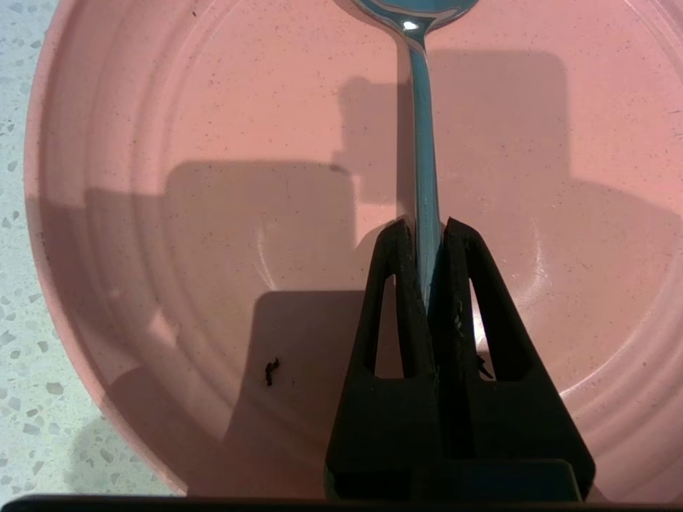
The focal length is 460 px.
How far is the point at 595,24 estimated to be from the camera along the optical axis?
139 millimetres

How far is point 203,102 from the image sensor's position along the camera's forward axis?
142 mm

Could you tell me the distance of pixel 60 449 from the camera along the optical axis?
13.4 cm

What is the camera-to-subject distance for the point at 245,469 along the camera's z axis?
121 mm

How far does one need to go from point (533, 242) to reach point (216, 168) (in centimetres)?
9.7

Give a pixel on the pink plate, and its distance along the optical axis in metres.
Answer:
(141,178), 0.136 metres

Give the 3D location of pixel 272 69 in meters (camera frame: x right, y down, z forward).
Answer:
(-0.021, -0.056, 0.143)

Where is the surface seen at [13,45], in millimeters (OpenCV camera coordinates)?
(-99, -64, 150)

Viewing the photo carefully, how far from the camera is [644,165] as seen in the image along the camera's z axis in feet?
0.453

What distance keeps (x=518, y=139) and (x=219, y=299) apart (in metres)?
0.101

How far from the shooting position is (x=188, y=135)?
14.1 cm

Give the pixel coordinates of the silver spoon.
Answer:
[422, 142]

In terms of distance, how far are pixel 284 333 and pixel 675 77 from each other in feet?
0.474

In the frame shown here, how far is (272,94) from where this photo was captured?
0.142 m

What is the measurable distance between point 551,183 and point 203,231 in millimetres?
105

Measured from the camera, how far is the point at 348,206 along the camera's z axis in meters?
0.140
